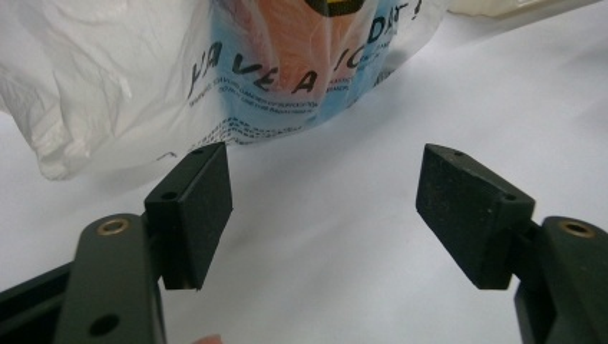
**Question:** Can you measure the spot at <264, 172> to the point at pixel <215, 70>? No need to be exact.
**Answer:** 7cm

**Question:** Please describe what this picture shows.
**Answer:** Two black gripper fingers extend over a white surface, with a printed plastic bag lying beyond them.

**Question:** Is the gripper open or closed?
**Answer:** The gripper is open.

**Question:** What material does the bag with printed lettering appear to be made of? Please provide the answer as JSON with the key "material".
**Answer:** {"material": "plastic"}

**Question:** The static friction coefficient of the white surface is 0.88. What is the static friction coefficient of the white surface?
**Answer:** 0.88

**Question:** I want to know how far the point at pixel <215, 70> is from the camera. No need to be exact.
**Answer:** 14cm

